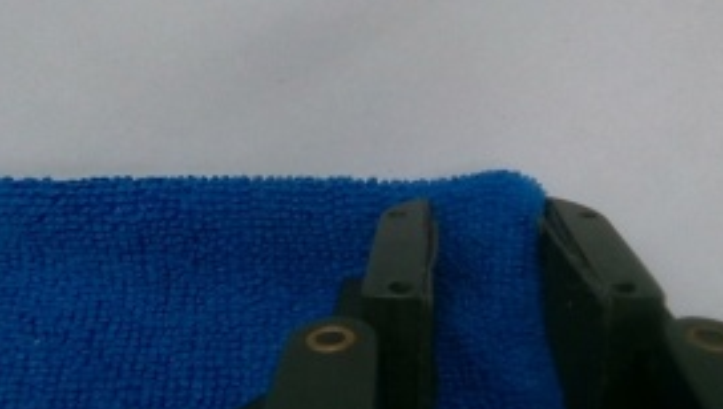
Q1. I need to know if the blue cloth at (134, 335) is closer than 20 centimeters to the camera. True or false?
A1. true

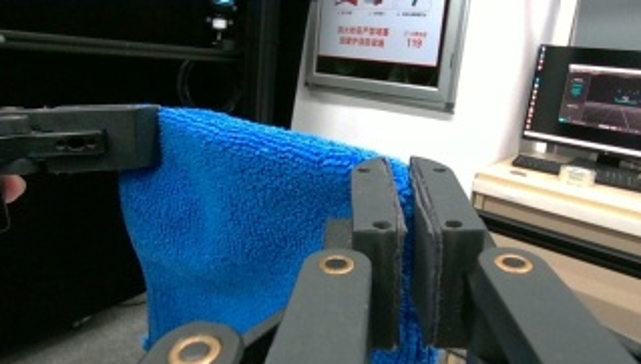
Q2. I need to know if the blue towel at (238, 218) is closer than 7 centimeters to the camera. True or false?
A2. false

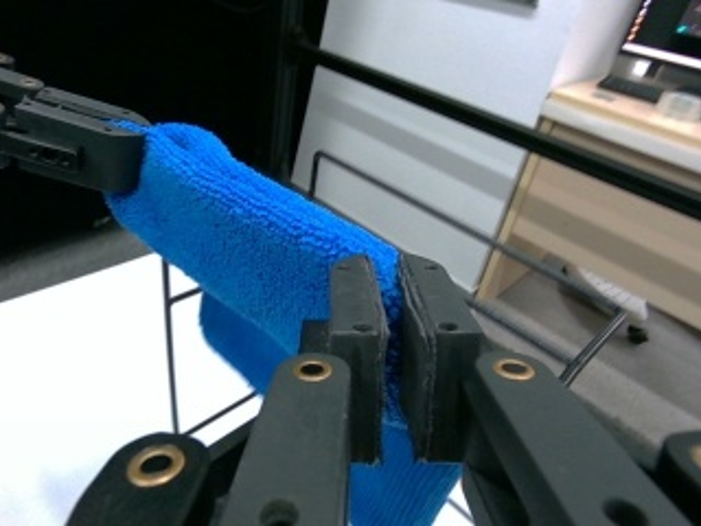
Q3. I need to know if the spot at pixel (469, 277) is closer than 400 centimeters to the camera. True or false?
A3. true

